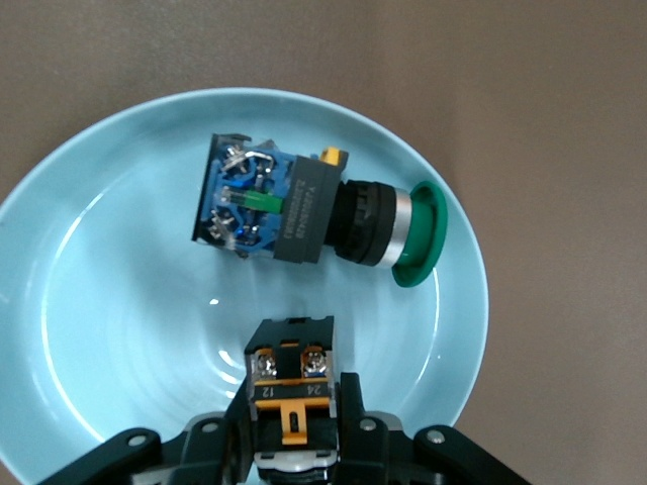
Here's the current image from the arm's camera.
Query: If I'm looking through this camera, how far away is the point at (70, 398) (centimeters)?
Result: 15.0 cm
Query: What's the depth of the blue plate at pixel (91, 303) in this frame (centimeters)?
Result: 14.3 cm
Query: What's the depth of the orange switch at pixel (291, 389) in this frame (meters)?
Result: 0.128 m
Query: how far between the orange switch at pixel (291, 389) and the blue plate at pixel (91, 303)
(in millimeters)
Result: 81 mm
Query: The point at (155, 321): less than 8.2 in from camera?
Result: Yes
